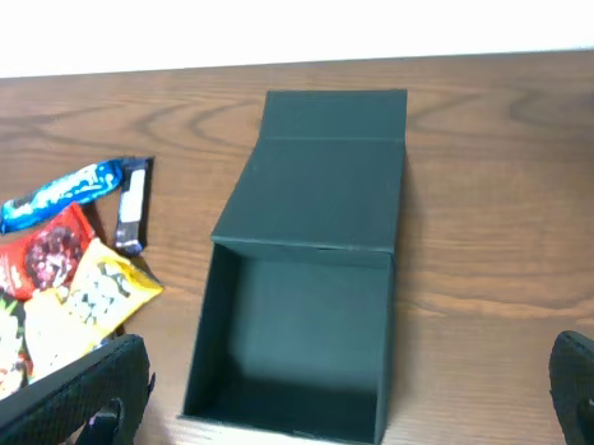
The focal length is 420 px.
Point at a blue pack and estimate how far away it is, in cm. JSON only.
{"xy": [89, 182], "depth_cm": 56.6}
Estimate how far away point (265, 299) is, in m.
0.504
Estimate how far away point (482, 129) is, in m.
0.528
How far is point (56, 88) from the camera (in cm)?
67.7
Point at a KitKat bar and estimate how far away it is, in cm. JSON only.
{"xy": [31, 265], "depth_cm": 52.9}
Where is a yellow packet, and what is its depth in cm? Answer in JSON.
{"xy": [112, 286], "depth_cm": 50.3}
